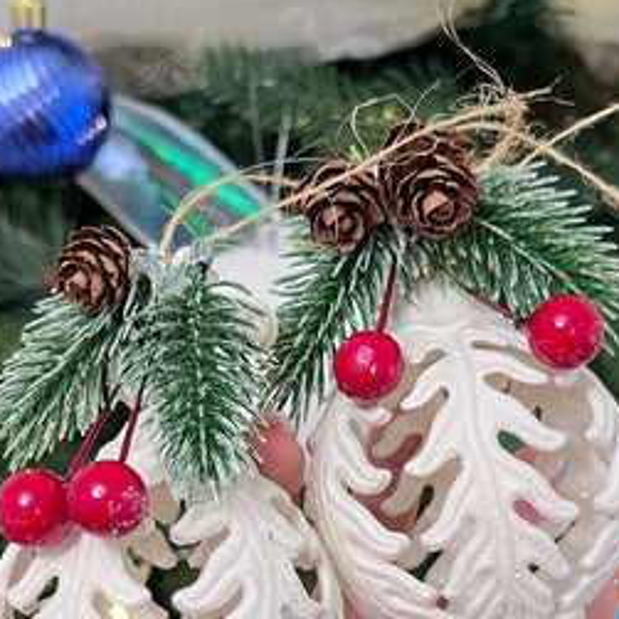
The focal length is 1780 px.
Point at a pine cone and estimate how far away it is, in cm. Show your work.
Position in the image: (427, 178)
Edges: (408, 122), (447, 233)
Apparent size = √((447 - 408)² + (233 - 122)²) = 118 px
True size ≈ 2.7 cm
Distance from the camera = focal length · true size / apparent size = 1780 · 2.7 / 118 = 40.7 cm
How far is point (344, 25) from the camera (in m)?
0.57
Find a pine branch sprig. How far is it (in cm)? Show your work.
Position in the image: (200, 378)
Edges: (198, 265), (203, 484)
Apparent size = √((203 - 198)² + (484 - 265)²) = 219 px
True size ≈ 4.9 cm
Distance from the camera = focal length · true size / apparent size = 1780 · 4.9 / 219 = 39.8 cm
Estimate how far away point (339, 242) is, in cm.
42.0
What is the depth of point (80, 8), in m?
0.57
